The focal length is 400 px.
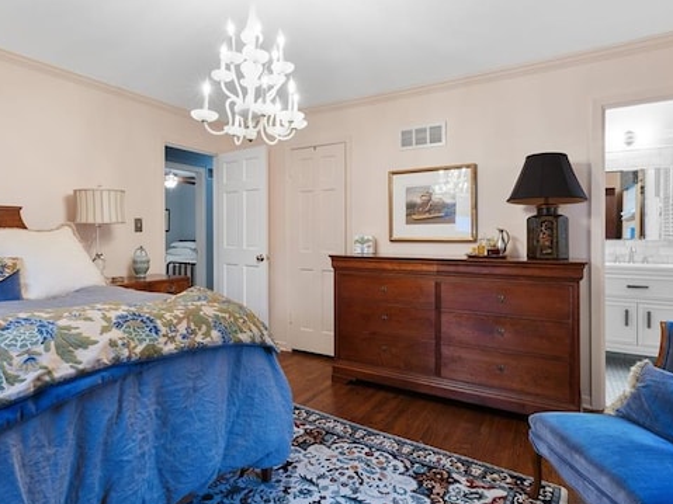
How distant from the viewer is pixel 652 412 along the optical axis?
5.32ft

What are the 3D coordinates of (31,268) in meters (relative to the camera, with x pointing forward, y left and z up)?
(2.11, 1.71, -0.09)

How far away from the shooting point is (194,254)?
651 cm

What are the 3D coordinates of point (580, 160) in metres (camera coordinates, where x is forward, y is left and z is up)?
(3.01, -1.70, 0.65)

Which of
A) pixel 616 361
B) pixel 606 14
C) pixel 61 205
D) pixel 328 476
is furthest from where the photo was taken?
pixel 616 361

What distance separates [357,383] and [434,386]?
641mm

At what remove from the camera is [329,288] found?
399cm

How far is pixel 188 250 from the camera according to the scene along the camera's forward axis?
6.59 metres

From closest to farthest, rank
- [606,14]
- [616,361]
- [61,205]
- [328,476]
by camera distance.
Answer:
[328,476], [606,14], [61,205], [616,361]

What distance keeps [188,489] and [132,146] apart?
300 centimetres

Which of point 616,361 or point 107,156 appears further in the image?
point 616,361

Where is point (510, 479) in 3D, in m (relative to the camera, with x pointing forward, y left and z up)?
(2.07, -0.82, -1.08)

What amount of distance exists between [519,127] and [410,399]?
221cm

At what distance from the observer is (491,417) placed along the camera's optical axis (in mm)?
2818

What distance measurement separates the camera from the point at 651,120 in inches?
163

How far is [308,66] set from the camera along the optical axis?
3.00 metres

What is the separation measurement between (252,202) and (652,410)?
11.1ft

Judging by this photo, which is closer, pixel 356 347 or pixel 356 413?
pixel 356 413

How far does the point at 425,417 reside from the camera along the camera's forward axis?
2.77 m

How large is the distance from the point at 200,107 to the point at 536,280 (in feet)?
10.6

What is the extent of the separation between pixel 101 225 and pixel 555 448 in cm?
340

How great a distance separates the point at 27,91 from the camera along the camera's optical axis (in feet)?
8.80
